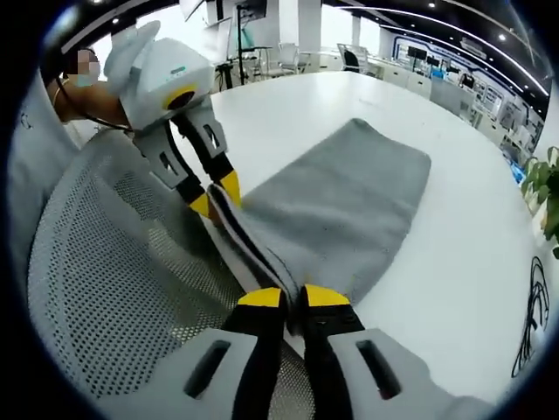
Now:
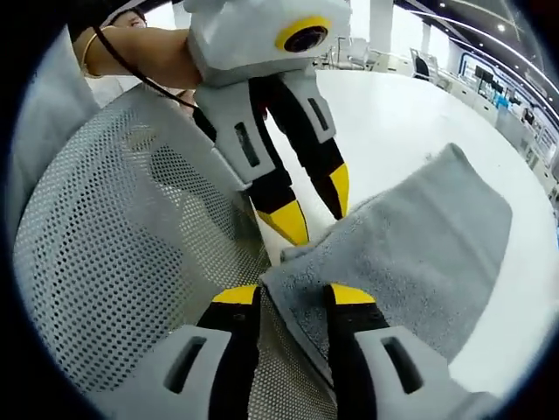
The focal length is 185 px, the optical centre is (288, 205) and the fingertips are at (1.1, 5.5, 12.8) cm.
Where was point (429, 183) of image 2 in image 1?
[328, 152]
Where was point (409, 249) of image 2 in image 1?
[308, 200]
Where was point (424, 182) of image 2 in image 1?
[323, 152]
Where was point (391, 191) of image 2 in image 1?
[289, 165]
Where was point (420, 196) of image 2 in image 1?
[319, 163]
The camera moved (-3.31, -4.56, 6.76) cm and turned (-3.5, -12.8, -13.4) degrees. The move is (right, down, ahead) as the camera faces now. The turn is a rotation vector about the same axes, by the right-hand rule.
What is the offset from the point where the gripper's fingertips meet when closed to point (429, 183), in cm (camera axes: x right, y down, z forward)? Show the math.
Match in image 1: (328, 152)
Lens distortion: too large to triangulate
Depth by eye ≈ 17.7 cm
Right of the camera ≈ 17.2 cm
Down from the camera ≈ -2.7 cm
Offset = (right, down, depth) - fingertips = (17.2, -2.7, 17.7) - (1.1, 5.5, 12.8) = (16.1, -8.2, 4.9) cm
Would the fingertips close on that exact spot? no
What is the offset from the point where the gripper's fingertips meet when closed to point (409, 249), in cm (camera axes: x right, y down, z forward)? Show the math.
Match in image 1: (308, 200)
Lens distortion: too large to triangulate
Depth by eye ≈ 13.3 cm
Right of the camera ≈ 10.5 cm
Down from the camera ≈ 3.9 cm
Offset = (right, down, depth) - fingertips = (10.5, 3.9, 13.3) - (1.1, 5.5, 12.8) = (9.4, -1.6, 0.5) cm
Would the fingertips close on that exact spot? no
